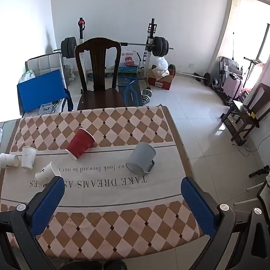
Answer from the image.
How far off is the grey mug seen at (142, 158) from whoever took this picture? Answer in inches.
19.4 inches
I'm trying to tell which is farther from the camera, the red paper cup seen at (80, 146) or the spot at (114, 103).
The spot at (114, 103)
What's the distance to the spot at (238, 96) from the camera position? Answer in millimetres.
2139 millimetres
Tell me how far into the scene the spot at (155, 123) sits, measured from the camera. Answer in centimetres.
70.1 centimetres
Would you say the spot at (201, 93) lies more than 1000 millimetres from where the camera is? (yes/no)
Yes
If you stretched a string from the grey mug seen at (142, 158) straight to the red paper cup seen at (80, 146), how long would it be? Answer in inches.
9.5 inches
